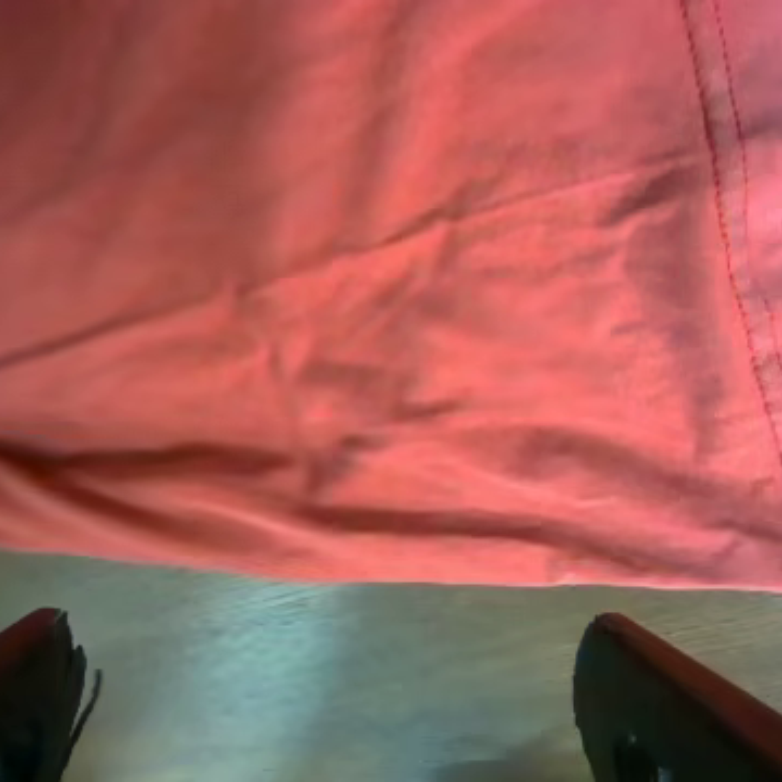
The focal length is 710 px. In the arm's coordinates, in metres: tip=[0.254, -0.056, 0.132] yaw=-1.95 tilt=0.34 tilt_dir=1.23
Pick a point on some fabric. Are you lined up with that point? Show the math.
Fabric: at (363, 289)
Where the gripper would land: (485, 318)
Offset right in the image: about -0.038 m
Offset up in the image: about 0.004 m
Image right, in the arm's axes = (cos(yaw), sin(yaw)) = (cos(-1.95), sin(-1.95)) = (-0.370, -0.929)
Image up, in the arm's axes = (-sin(yaw), cos(yaw)) = (0.929, -0.370)
Move = offset right * image right + offset up * image up = -0.038 * (-0.370, -0.929) + 0.004 * (0.929, -0.370) = (0.018, 0.034) m
Target = tip + move = (0.254, -0.056) + (0.018, 0.034) = (0.272, -0.022) m
Length of the move = sqrt(0.018^2 + 0.034^2) = 0.038 m
Lined up (within 0.02 m)? 0.038 >= 0.02, so no
